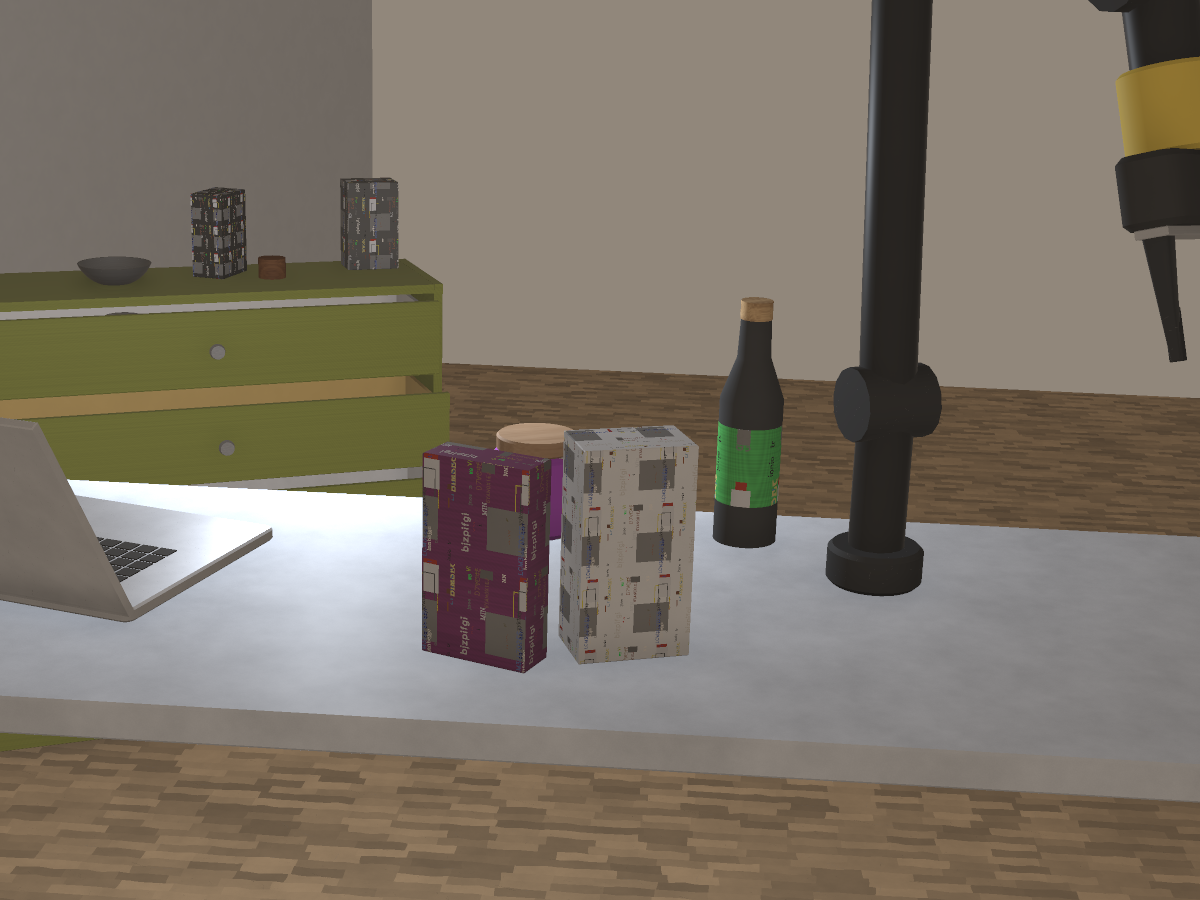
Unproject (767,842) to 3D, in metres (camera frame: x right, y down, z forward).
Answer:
(0.277, 0.649, 3.022)

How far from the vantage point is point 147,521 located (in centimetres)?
170.0

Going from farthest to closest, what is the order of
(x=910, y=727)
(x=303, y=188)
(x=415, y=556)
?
(x=303, y=188), (x=415, y=556), (x=910, y=727)

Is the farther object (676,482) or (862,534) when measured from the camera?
(862,534)

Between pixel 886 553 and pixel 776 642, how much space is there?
0.560 ft

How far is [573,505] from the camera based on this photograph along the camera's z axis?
4.682 ft

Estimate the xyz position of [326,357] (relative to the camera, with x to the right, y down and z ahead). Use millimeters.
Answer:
(-493, -167, 3294)

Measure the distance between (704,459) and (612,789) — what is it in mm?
2067

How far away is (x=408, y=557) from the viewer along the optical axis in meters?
1.663

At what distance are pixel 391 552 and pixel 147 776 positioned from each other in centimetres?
168.6

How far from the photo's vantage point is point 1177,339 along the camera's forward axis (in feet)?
3.820

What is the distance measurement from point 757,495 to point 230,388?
1.943m

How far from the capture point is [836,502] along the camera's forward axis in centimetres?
481.2

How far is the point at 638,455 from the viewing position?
140.1cm

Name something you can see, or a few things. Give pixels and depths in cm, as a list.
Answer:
- box (485, 555): 140.5 cm

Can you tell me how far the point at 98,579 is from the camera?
1.458 meters

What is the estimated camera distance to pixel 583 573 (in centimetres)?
141.6

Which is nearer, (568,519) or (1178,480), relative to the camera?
(568,519)
